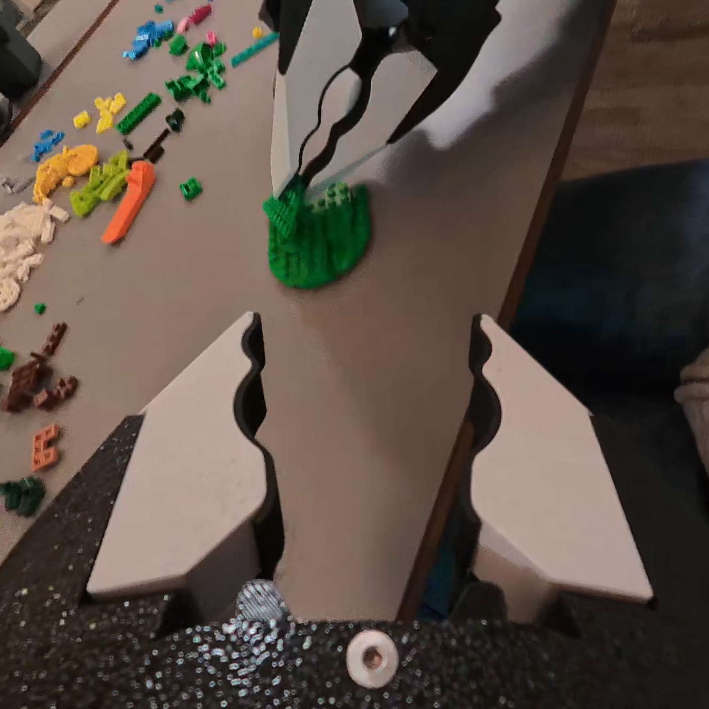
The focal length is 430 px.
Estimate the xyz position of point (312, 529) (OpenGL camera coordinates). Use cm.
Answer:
(-1.7, -7.4, -18.5)

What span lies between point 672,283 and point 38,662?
36.9cm

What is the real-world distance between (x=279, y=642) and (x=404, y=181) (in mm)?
244

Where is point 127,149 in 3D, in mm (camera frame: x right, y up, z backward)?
(-198, 181, -389)

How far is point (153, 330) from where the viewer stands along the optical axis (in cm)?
27.6

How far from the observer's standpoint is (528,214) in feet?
0.69

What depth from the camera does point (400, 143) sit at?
0.27 metres

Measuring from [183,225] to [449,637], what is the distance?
1.040ft

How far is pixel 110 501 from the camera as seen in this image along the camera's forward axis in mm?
73

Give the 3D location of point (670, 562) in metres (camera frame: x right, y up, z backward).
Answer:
(0.047, -0.031, -0.062)

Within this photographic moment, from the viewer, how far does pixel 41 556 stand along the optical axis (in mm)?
65

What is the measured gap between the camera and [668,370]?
0.998ft

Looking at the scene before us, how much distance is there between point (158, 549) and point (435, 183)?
22.8cm

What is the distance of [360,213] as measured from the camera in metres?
0.25

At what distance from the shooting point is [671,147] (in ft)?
3.23

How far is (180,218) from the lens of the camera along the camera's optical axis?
1.037ft
